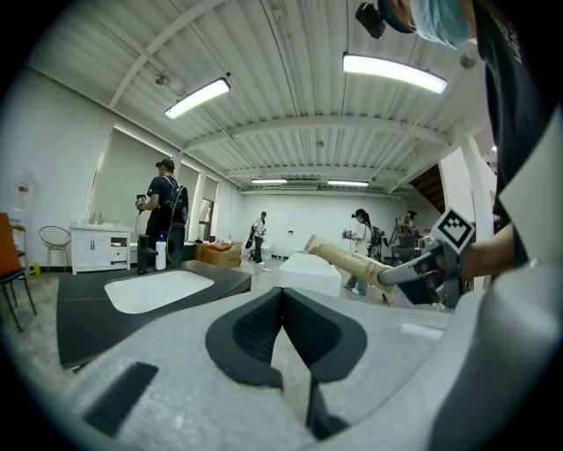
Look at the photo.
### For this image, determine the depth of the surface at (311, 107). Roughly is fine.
Along the camera's viewing axis, the surface at (311, 107) is 169 centimeters out.

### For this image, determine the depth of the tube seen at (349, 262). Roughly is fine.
Along the camera's viewing axis, the tube seen at (349, 262) is 25 centimeters out.

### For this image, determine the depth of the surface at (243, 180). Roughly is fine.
Along the camera's viewing axis, the surface at (243, 180) is 486 centimeters out.

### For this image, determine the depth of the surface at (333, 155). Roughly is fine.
Along the camera's viewing axis, the surface at (333, 155) is 297 centimeters out.

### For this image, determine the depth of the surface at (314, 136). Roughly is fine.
Along the camera's viewing axis, the surface at (314, 136) is 238 centimeters out.

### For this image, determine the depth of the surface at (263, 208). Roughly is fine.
Along the camera's viewing axis, the surface at (263, 208) is 537 centimeters out.

